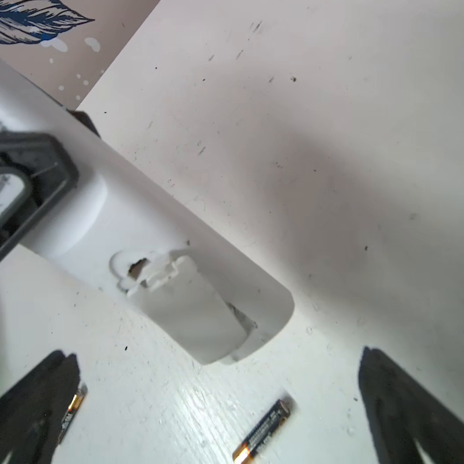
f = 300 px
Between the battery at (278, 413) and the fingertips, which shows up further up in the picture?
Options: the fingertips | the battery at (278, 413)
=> the fingertips
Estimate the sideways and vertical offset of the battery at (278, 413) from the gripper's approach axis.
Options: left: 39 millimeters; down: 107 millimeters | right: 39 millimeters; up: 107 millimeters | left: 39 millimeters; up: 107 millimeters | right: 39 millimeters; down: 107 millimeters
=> right: 39 millimeters; down: 107 millimeters
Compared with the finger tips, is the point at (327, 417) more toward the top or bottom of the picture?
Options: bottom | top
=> bottom
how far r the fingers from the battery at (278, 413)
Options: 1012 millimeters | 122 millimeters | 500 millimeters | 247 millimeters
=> 122 millimeters
